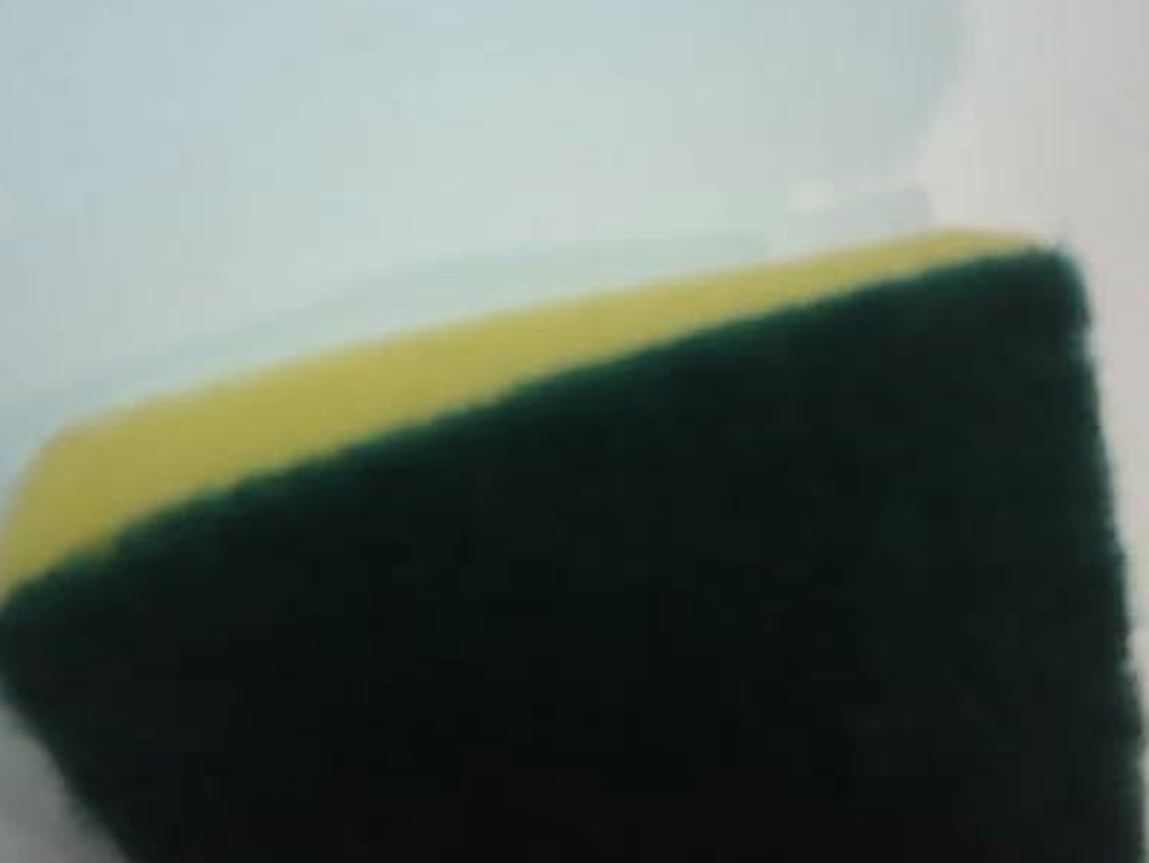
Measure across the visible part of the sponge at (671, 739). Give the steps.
True size ≈ 7.6 cm
Opposite edges: (90, 815), (1131, 680)
Apparent size = √((1131 - 90)² + (815 - 680)²) = 1050 px
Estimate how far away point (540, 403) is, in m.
0.08
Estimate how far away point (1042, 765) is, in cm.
9.5
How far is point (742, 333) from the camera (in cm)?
8.8
